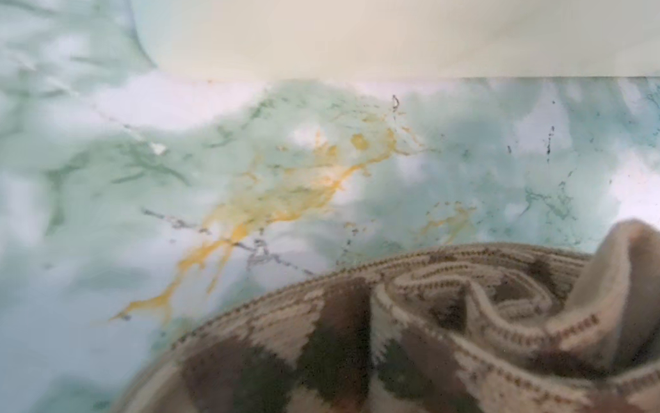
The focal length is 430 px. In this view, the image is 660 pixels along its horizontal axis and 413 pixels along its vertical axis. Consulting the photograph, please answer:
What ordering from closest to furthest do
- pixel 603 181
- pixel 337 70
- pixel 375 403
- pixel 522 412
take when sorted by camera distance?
pixel 522 412, pixel 375 403, pixel 337 70, pixel 603 181

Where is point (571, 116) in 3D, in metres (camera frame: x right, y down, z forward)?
(0.101, -0.035, 0.165)

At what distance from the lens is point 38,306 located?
0.081 meters

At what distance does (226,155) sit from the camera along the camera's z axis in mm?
99

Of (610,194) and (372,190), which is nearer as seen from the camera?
(372,190)

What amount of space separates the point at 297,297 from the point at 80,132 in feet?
0.159

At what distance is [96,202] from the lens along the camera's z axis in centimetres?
8.7

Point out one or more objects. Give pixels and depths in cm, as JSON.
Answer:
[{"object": "rolled socks", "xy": [427, 355], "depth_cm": 7.4}]

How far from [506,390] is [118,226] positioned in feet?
0.244

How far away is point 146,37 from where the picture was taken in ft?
0.290

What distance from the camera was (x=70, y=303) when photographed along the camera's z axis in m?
0.083

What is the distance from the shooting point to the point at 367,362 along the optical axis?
0.091m

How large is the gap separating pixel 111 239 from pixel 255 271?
0.090 ft

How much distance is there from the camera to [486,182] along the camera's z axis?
0.448 ft

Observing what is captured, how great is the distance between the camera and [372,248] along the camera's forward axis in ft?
0.371

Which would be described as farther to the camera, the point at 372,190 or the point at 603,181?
the point at 603,181

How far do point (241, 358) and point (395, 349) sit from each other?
28 millimetres

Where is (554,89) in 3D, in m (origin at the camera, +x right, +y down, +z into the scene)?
(0.091, -0.044, 0.161)
